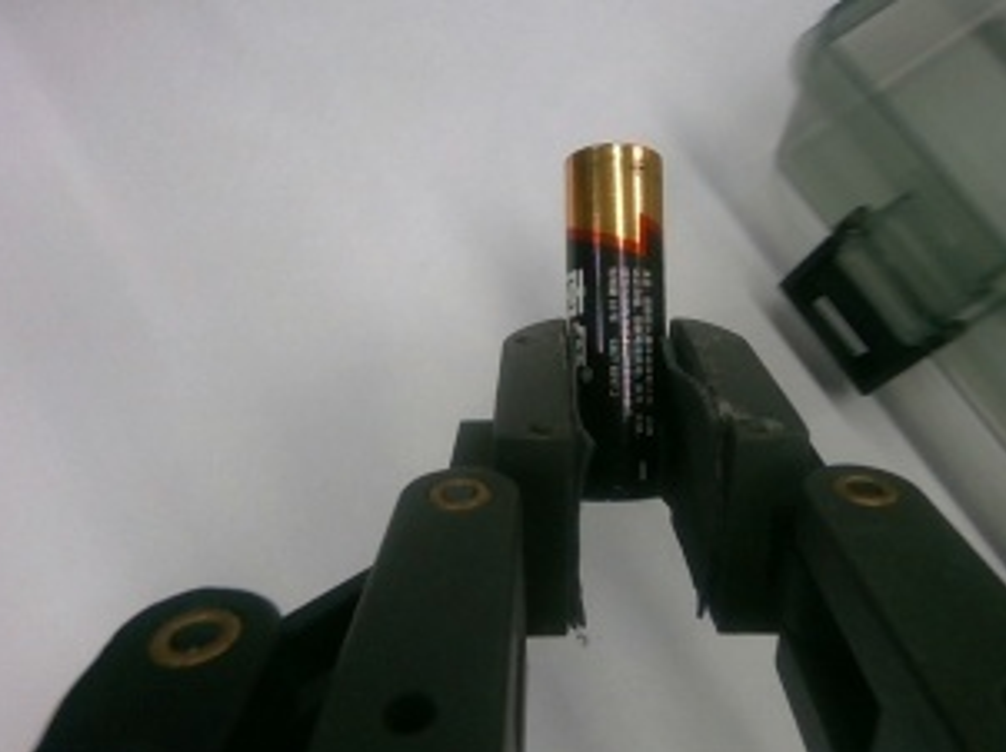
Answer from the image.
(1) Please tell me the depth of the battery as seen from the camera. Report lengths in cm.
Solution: 10 centimeters
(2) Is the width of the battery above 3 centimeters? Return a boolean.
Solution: False
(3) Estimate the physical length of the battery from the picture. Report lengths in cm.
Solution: 5 centimeters
